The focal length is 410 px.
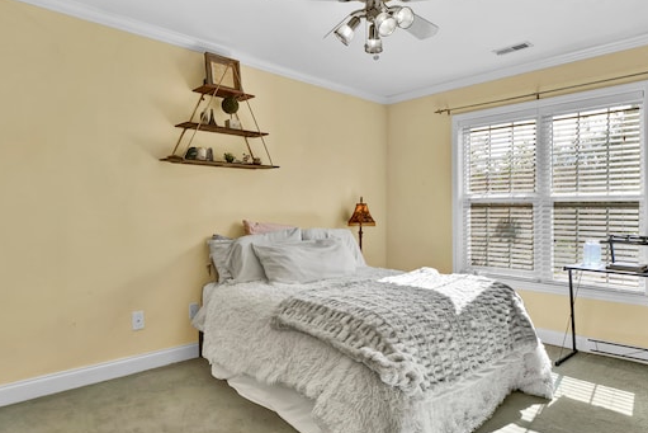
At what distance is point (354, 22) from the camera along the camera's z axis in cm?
222

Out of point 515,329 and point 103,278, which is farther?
point 103,278

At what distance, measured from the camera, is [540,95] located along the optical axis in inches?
139

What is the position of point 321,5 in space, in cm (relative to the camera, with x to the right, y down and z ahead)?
(-1, -135, 265)

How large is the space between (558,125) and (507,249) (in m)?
1.19

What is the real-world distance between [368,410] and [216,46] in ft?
9.54

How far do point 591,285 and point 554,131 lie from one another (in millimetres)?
1324

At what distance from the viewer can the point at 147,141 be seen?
310 cm

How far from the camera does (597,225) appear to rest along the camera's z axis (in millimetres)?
3219

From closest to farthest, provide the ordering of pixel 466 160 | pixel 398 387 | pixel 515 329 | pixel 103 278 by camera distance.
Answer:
pixel 398 387 < pixel 515 329 < pixel 103 278 < pixel 466 160

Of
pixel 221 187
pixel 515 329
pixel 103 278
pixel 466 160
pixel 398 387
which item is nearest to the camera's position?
pixel 398 387

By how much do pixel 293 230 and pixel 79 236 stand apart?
1537mm

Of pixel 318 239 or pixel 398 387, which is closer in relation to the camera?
pixel 398 387

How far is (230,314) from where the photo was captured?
2796 mm

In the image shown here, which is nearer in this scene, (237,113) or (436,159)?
(237,113)

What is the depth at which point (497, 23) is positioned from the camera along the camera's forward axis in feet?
9.33

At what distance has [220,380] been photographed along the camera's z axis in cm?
285

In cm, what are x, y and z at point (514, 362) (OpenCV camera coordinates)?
(112, 86, 238)

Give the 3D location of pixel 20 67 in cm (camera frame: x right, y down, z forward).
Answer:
(-182, -90, 263)

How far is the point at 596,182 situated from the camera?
321cm

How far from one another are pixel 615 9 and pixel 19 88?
12.4 ft

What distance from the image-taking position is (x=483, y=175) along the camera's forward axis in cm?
397

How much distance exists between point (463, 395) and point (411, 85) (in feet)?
10.6
